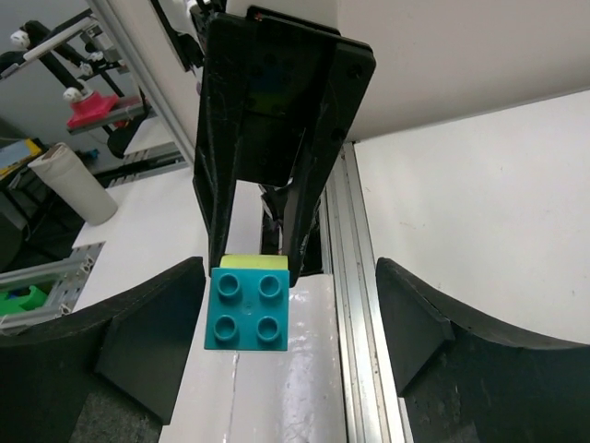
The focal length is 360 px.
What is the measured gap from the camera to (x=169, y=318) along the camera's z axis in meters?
0.112

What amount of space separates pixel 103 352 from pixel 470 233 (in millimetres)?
566

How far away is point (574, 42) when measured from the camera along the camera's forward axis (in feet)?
2.300

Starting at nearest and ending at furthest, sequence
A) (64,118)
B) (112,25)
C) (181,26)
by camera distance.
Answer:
(181,26) → (112,25) → (64,118)

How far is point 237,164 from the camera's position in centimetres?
18.1

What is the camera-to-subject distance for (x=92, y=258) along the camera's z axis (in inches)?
30.40

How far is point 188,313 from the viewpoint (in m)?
0.130

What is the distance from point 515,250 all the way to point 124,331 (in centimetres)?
55.2

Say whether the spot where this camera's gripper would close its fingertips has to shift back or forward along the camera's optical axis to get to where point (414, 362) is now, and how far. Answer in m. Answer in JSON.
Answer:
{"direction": "back", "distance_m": 0.052}

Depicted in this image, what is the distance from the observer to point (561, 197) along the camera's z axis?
554 mm

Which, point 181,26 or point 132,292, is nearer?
point 132,292

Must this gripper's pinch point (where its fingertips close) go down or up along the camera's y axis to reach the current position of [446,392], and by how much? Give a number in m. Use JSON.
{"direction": "down", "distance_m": 0.018}

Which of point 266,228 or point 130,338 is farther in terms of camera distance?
point 266,228

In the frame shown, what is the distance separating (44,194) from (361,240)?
294.5 centimetres

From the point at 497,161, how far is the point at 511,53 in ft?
0.813

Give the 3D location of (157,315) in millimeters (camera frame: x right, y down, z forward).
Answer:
(-42, 27, 103)

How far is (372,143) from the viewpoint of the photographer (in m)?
0.783

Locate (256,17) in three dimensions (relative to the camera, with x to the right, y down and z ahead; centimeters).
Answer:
(-2.2, -9.4, 16.8)

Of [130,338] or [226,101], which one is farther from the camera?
[226,101]

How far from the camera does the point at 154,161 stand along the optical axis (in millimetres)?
1014

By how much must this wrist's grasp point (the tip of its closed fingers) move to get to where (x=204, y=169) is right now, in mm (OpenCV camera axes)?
(-51, -47, 57)

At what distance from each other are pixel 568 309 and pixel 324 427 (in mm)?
329

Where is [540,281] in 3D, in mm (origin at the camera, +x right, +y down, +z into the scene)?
(314, 82, 474)

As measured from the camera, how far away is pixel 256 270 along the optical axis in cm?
14.6

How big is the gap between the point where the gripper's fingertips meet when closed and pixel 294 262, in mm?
35

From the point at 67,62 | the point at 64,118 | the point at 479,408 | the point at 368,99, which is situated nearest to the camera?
the point at 479,408

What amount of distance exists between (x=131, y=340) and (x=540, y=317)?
0.497 meters
